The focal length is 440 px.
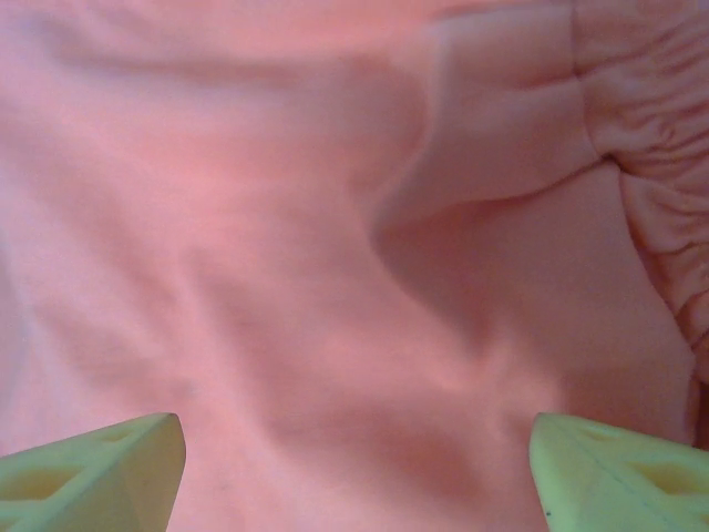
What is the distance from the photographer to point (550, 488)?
8.6 centimetres

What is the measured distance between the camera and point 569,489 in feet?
0.259

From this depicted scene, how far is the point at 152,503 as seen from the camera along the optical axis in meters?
0.081

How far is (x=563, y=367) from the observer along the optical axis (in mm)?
103

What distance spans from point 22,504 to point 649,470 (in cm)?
9.4

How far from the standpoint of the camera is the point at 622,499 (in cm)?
6.4

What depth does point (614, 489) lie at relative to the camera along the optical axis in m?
0.066

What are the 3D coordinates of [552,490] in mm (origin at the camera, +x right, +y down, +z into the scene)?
(39, 44, 86)

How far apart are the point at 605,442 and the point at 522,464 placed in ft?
0.130

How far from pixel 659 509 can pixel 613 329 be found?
0.052m

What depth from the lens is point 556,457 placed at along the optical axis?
8.3cm

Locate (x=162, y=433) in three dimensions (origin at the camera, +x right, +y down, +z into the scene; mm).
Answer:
(-37, 32, 84)

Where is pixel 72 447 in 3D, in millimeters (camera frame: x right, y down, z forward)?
(-49, 30, 74)

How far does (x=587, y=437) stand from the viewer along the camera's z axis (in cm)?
7.8

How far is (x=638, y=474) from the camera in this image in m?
0.065
